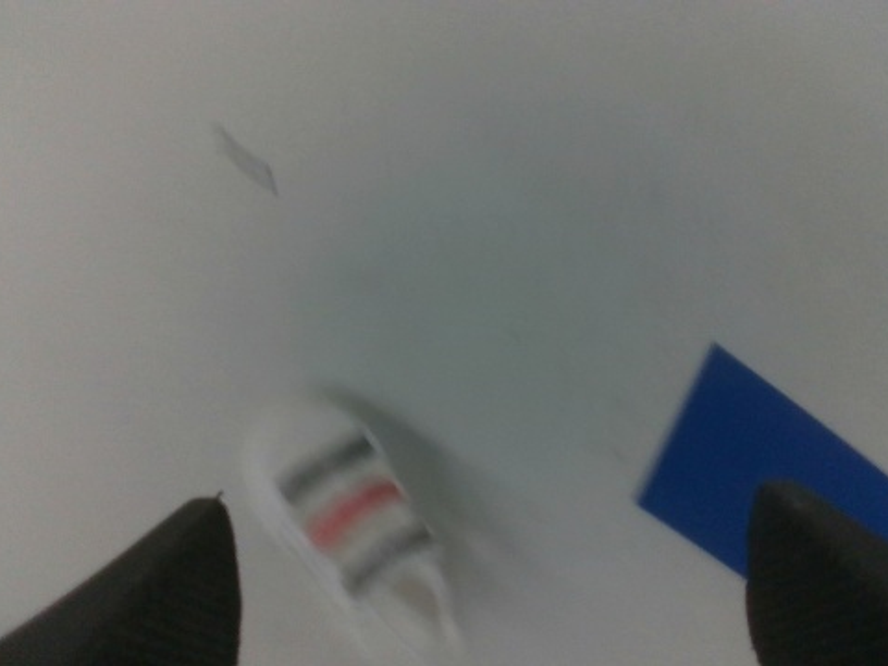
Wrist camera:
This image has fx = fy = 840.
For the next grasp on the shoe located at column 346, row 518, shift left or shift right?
Left
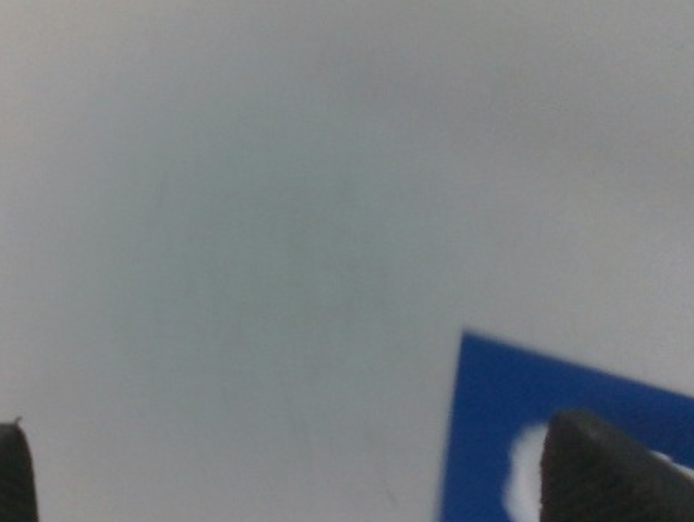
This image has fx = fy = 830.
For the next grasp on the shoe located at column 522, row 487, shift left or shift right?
Right
